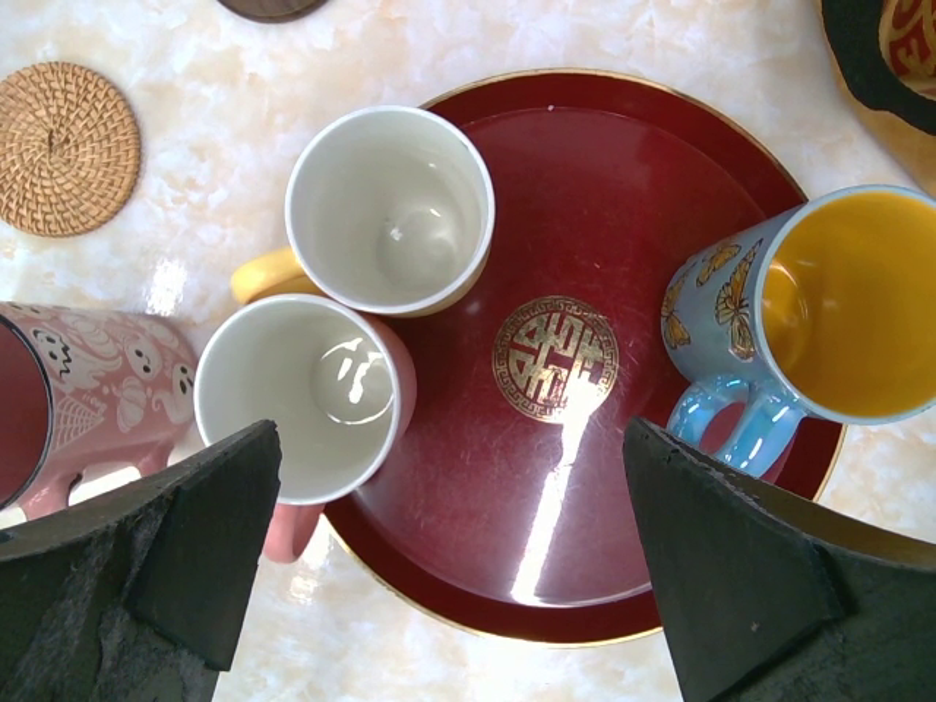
If the image were cropped to keep only x < width / 2, would the pink cup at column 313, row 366 be cut out?

No

If the gripper shifted slightly right, as seen from its camera, would its distance to the pink cup become larger or smaller?

Larger

